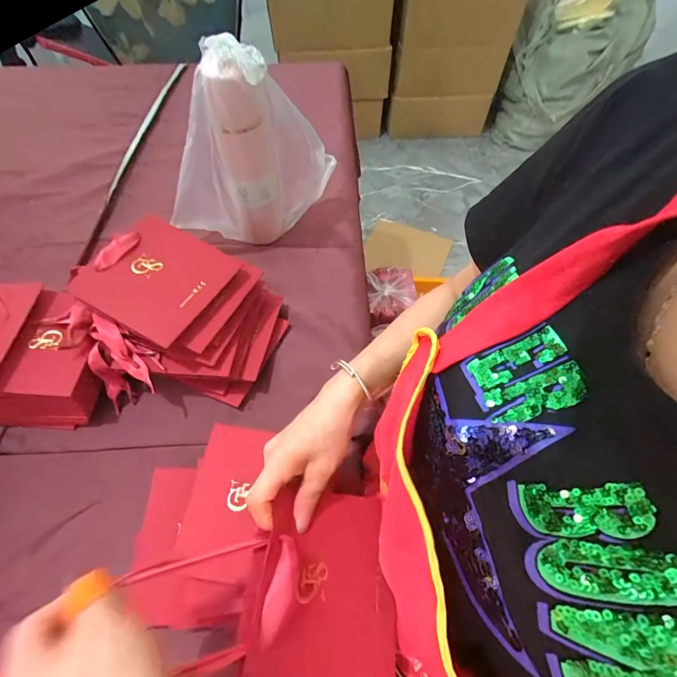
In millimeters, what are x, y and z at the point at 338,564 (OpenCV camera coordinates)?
(0, 195, 312)

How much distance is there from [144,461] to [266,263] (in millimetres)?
325

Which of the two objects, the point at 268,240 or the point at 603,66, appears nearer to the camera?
the point at 268,240

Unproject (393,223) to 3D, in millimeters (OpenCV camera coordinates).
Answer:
(307, -636, 2000)

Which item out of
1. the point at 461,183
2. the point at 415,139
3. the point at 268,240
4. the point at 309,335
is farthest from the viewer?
the point at 415,139

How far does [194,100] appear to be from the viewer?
40.8 centimetres

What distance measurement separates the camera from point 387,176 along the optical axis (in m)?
2.221

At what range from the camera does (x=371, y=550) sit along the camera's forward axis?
0.331 metres

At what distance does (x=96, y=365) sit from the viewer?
0.428 m

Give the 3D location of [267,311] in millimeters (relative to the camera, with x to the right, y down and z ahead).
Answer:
(-97, -37, 495)

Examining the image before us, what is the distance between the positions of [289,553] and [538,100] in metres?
2.781

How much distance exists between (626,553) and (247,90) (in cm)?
48.7

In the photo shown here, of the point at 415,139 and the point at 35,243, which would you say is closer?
the point at 35,243

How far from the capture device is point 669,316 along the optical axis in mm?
140

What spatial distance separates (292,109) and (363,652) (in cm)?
57.4

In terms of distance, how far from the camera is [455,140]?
8.263 ft

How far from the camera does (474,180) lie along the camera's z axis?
226.1 centimetres

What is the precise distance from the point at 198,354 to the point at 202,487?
0.468 feet

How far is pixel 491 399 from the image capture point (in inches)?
6.96

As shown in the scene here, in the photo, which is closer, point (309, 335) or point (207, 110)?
point (207, 110)

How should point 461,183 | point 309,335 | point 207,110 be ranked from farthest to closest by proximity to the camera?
point 461,183 > point 309,335 > point 207,110

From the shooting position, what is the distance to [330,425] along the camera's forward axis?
0.306 metres

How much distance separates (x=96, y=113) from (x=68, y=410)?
874 millimetres
